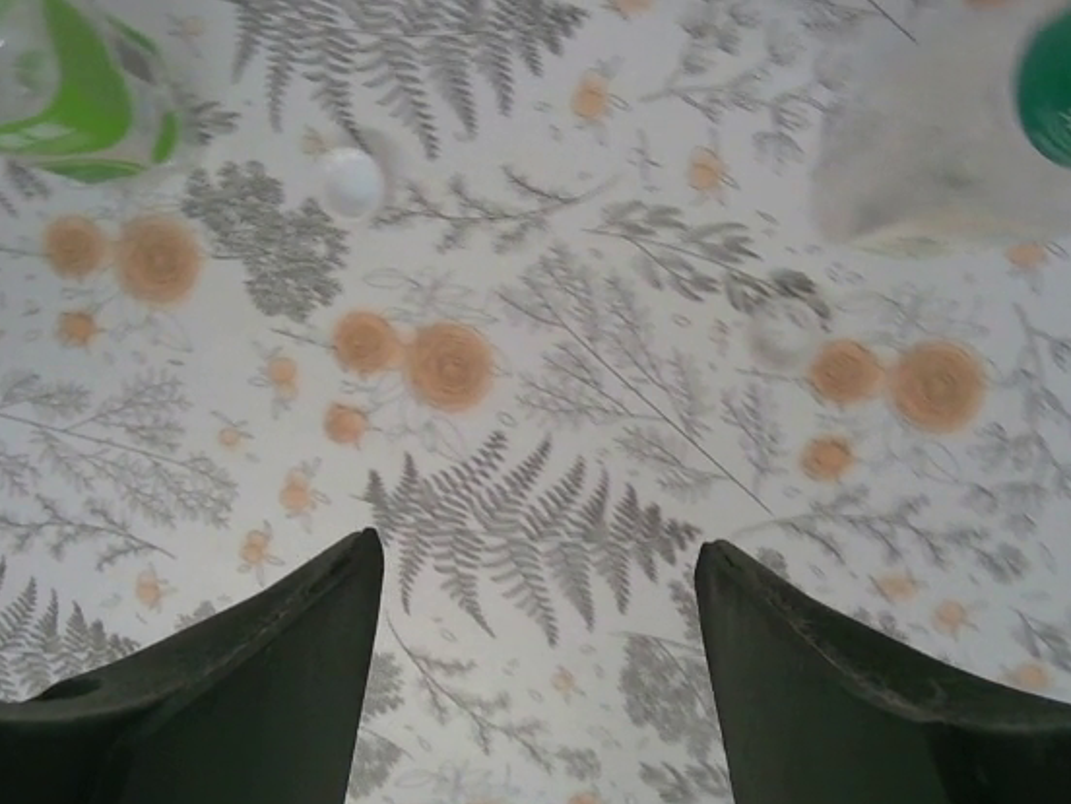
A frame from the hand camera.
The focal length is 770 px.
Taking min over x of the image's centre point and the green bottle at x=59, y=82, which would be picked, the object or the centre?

the object

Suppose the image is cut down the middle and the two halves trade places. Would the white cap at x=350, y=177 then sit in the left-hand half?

no

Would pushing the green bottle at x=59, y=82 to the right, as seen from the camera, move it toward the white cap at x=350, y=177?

yes

